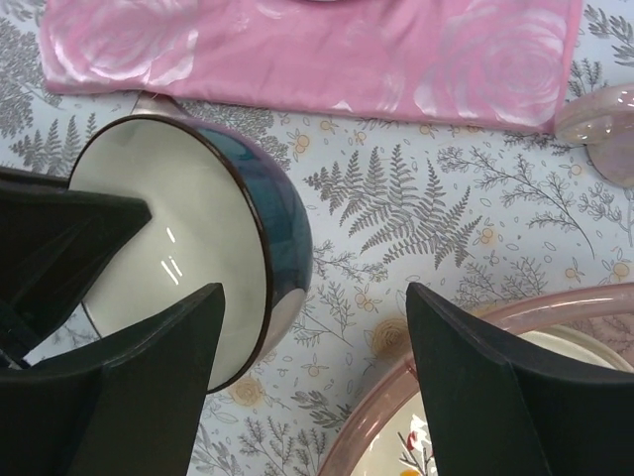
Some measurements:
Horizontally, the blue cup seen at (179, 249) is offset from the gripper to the left.
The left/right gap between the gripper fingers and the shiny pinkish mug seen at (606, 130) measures 22.1 cm right.
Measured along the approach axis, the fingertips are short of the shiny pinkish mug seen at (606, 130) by 17.3 cm.
